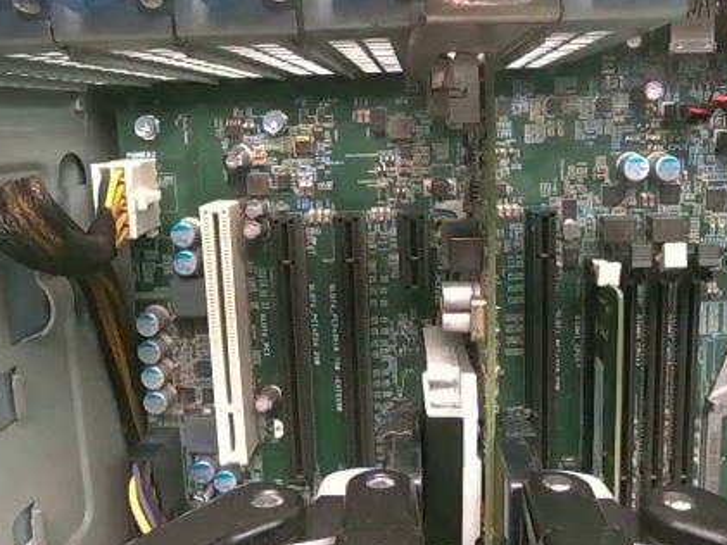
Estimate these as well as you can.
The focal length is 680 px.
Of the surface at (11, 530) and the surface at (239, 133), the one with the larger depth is the surface at (239, 133).
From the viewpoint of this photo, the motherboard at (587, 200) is 215mm away.
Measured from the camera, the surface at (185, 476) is 243mm away.
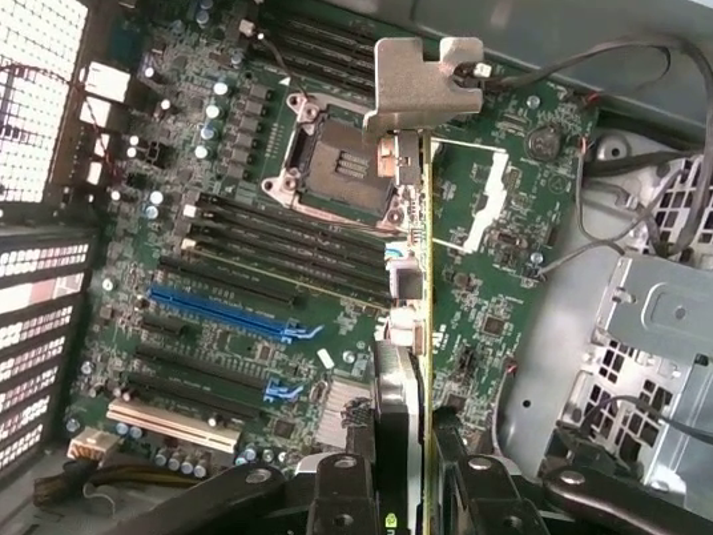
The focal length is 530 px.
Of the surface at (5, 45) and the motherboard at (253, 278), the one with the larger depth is the motherboard at (253, 278).
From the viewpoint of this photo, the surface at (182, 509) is 88mm away.
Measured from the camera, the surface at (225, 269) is 346mm away.
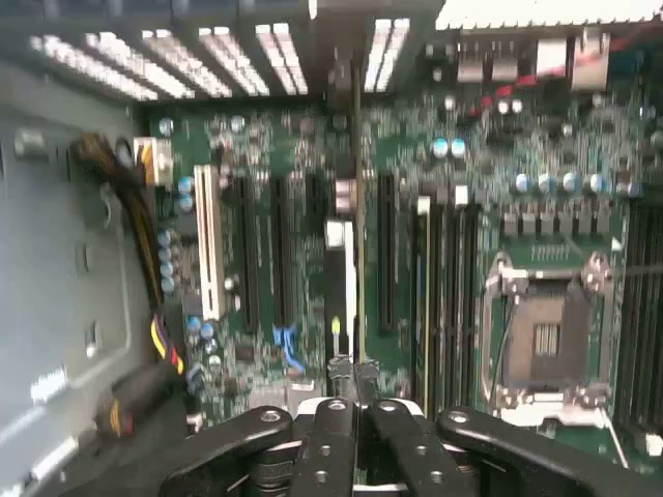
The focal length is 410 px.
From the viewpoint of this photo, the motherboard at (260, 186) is 239mm away.
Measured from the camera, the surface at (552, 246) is 236mm away.
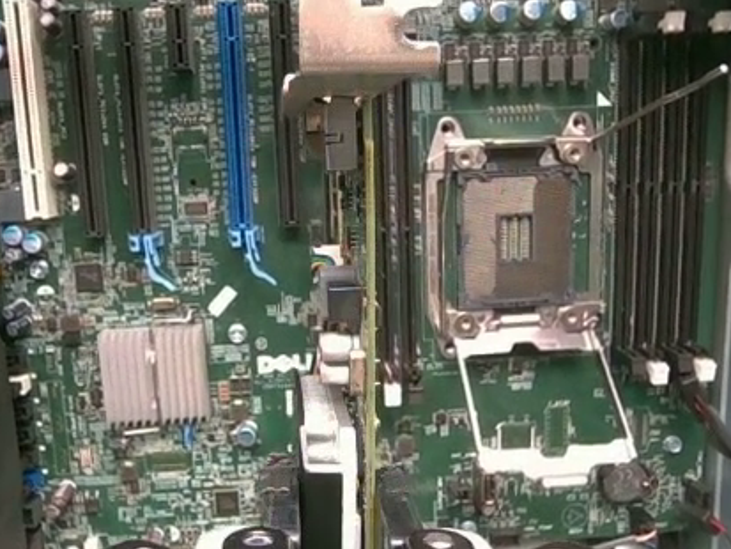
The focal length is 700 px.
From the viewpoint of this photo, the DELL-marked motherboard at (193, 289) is 293mm away.
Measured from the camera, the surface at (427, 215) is 301mm away.
